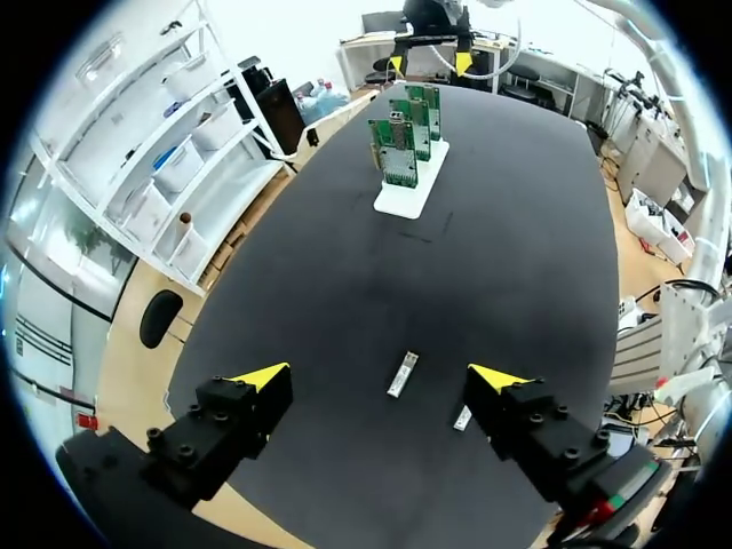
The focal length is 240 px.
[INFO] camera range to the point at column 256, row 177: 152.2 centimeters
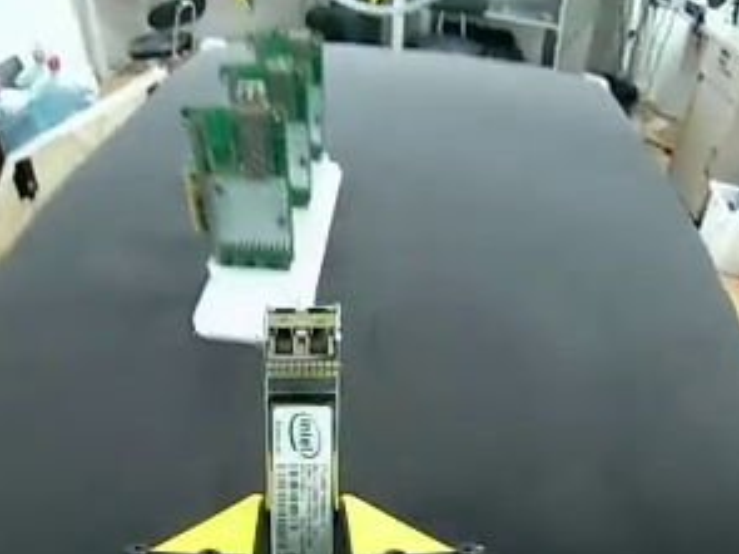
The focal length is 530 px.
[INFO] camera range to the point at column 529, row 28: 267.0 centimeters
